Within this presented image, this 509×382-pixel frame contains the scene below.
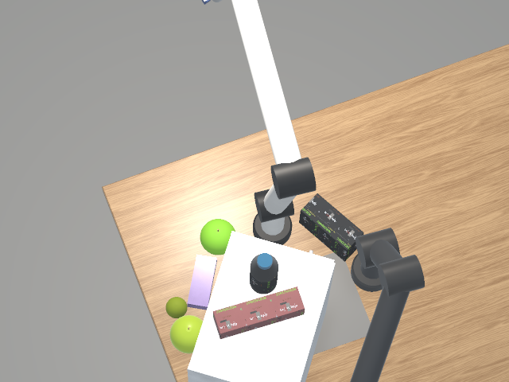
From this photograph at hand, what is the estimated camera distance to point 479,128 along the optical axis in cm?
379.5

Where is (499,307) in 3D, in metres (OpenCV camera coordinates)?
(0.545, 0.260, 3.633)

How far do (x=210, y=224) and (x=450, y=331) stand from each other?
0.58 metres

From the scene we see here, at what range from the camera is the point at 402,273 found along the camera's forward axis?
3304 mm

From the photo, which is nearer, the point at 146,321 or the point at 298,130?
the point at 298,130

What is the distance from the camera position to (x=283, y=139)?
10.380ft

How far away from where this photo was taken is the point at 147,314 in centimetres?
439.8

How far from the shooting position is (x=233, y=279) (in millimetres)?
3297

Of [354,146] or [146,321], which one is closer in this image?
[354,146]

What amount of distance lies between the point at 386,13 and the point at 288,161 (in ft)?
5.60

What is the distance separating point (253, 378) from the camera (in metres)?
3.22

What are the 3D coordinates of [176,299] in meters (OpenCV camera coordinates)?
(-0.170, 0.238, 3.580)

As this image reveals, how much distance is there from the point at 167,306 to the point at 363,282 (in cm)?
43.7

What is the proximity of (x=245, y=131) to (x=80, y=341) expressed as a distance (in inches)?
29.87

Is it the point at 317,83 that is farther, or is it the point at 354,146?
the point at 317,83

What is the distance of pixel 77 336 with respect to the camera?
437.2cm

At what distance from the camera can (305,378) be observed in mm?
3456
